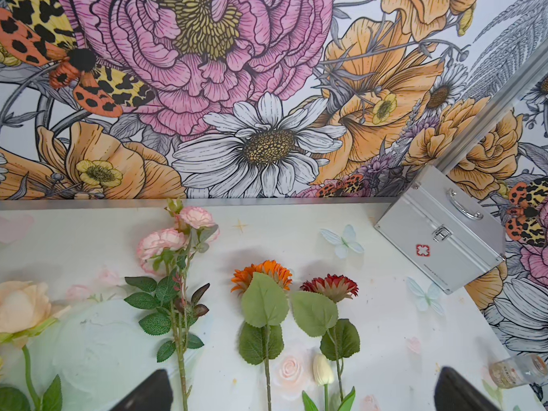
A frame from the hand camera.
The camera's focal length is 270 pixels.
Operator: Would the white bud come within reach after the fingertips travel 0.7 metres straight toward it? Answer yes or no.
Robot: Yes.
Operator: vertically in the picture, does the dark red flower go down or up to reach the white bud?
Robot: down
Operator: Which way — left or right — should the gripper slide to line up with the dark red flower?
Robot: right
